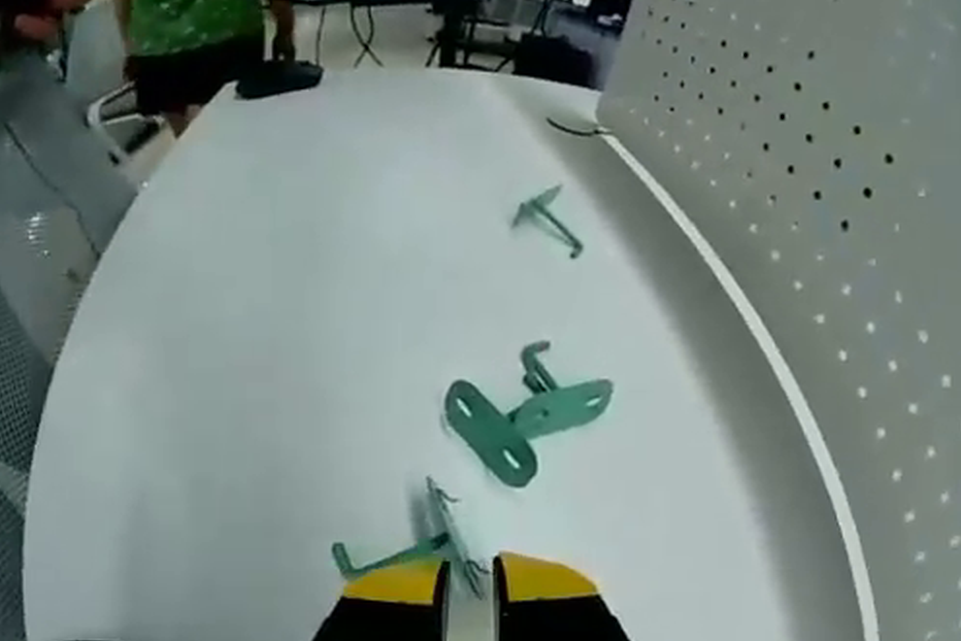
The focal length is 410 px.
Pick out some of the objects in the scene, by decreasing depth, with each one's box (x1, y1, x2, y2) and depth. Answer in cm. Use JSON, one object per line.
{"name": "green metal hook", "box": [513, 185, 584, 258], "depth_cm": 23.9}
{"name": "green metal hook", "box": [509, 342, 613, 441], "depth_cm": 15.2}
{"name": "green metal hook", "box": [445, 381, 538, 488], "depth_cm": 14.5}
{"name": "green metal hook", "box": [332, 478, 489, 598], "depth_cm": 12.9}

